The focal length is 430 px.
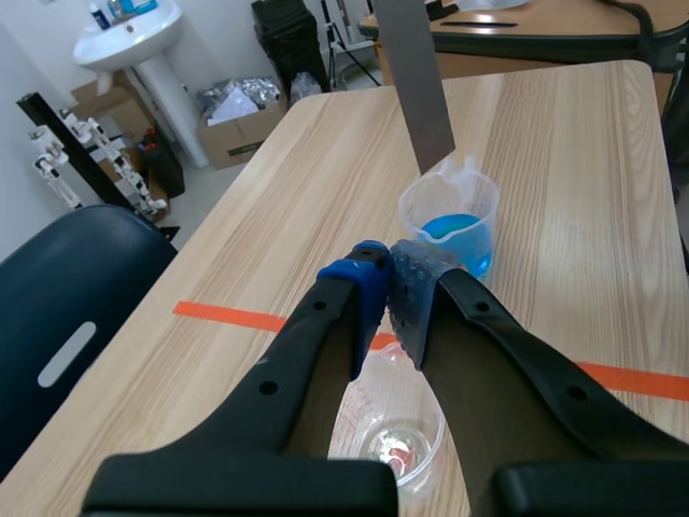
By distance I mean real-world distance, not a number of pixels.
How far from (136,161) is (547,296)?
2237 mm

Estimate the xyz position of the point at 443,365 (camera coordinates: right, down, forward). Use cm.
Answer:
(2.2, 2.3, 9.9)

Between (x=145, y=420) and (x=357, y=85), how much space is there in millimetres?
2350

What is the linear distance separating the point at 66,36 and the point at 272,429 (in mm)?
2677

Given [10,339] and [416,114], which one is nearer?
[416,114]

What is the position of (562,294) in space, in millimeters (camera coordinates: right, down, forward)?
(201, 27, 394)

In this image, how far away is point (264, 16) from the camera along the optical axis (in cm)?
219.9

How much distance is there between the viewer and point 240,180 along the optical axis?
0.706 metres

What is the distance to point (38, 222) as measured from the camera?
1.690 metres

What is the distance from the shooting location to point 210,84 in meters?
2.411

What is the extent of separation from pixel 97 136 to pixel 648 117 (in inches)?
73.93

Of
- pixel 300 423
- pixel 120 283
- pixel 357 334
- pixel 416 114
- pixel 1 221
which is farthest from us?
pixel 1 221

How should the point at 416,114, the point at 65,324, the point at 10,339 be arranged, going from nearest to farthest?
the point at 416,114
the point at 10,339
the point at 65,324

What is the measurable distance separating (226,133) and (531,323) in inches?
83.64

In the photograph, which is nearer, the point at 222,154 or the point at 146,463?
the point at 146,463

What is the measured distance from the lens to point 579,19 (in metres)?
0.722

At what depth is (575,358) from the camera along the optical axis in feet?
1.149

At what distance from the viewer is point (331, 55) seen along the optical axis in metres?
2.332

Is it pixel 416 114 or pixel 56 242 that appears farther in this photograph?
pixel 56 242

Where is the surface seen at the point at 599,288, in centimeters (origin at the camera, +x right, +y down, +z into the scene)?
(23.2, 2.0, 38.8)

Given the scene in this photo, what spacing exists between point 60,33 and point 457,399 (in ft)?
8.766

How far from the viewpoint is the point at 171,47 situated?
2.223 m

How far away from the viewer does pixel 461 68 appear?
0.858m
